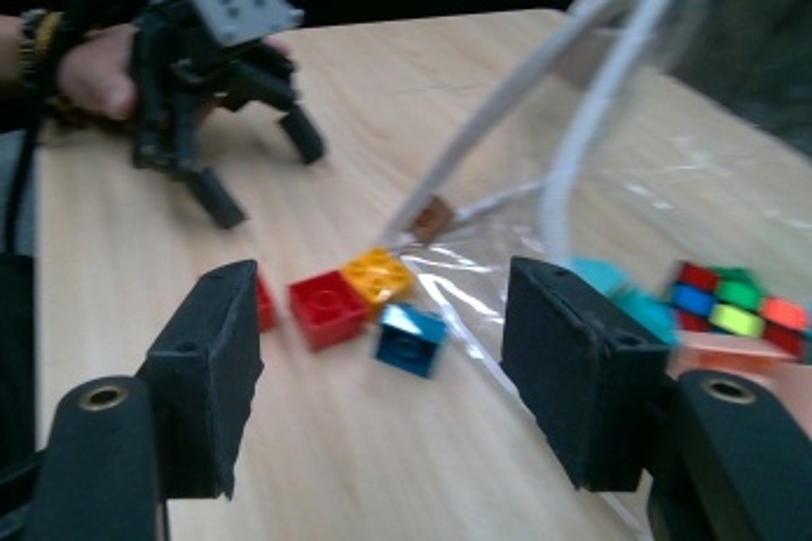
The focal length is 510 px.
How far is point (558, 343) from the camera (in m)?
0.08
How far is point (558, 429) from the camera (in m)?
0.08
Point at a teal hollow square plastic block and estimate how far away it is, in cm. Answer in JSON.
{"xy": [413, 329], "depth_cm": 24.0}
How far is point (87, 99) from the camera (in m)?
0.32
